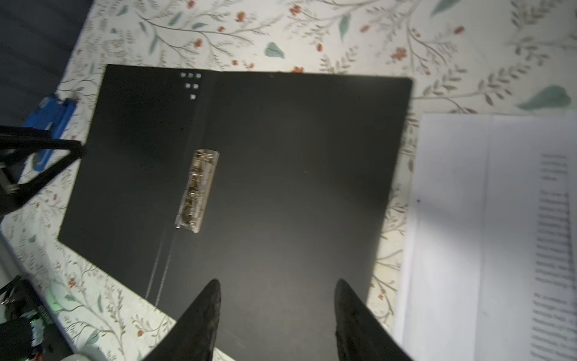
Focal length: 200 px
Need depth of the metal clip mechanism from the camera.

roughly 10.4 inches

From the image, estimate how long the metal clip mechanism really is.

roughly 3.9 inches

